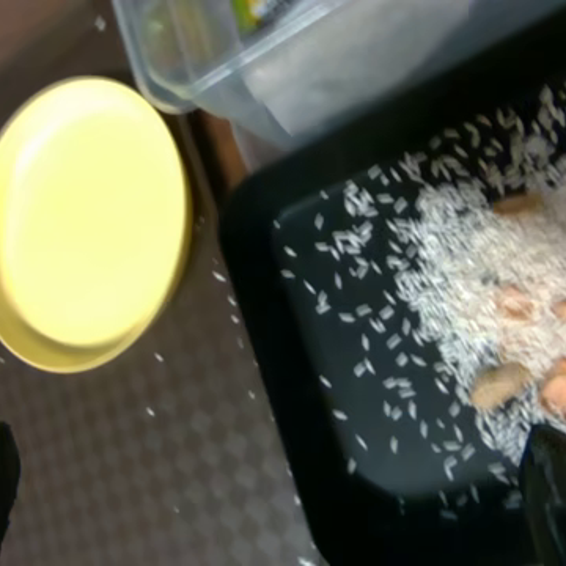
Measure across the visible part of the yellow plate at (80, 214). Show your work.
Real span ~ 18.3 cm
Edges: (79, 79), (79, 370)
Span in pixels = 370 - 79 = 291 px
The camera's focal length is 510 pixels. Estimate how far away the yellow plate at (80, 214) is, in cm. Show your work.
Depth = focal length * real span / span in pixels = 510 * 18.3 / 291 = 32.1 cm
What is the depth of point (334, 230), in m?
0.258
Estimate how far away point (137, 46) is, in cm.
19.5
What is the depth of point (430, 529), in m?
0.228
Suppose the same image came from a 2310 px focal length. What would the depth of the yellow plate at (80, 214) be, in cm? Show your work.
Depth = focal length * real span / span in pixels = 2310 * 18.3 / 291 = 145.3 cm
